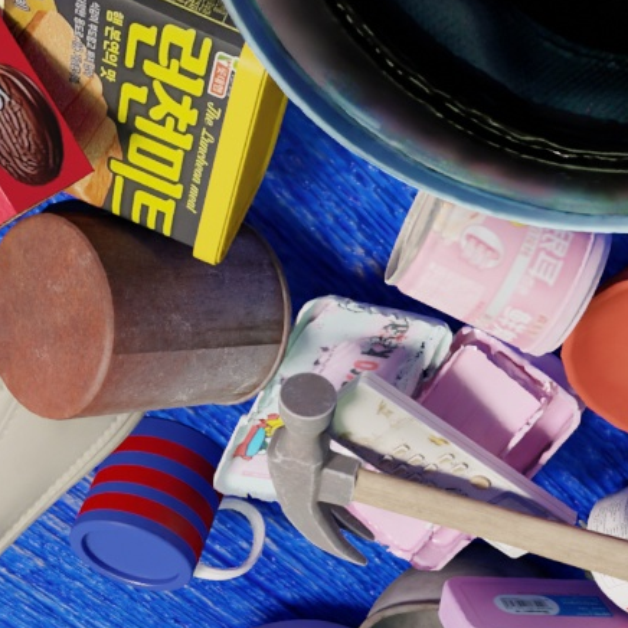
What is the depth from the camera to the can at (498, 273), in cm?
55.7
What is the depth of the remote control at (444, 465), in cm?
65.6
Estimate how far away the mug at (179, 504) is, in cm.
79.7
